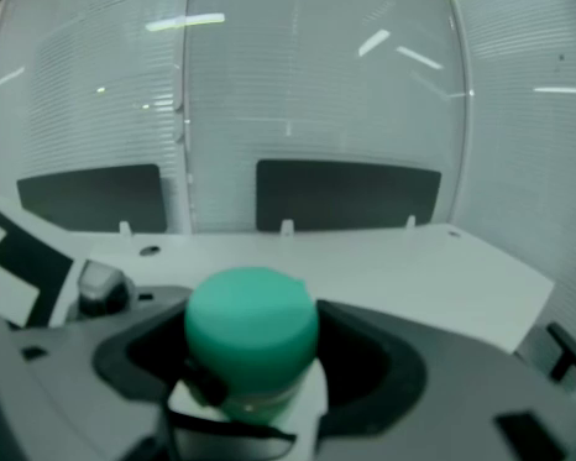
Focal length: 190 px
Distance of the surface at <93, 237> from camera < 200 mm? no
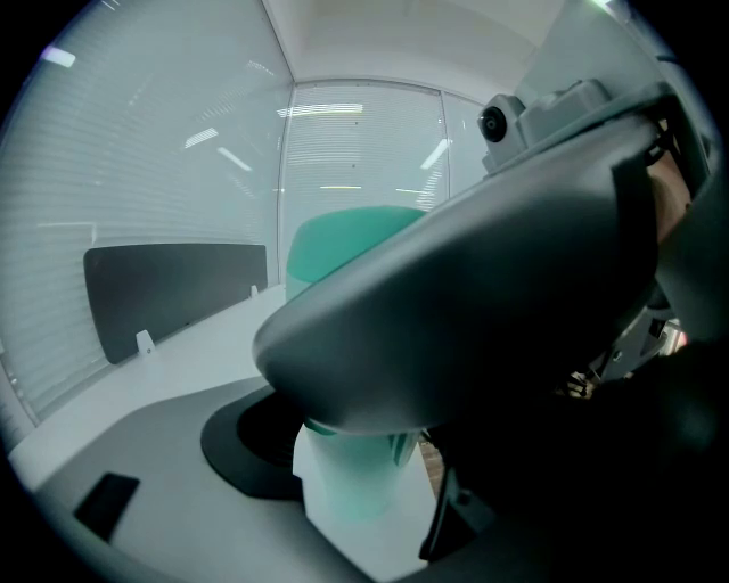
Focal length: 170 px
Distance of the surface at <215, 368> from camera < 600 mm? yes
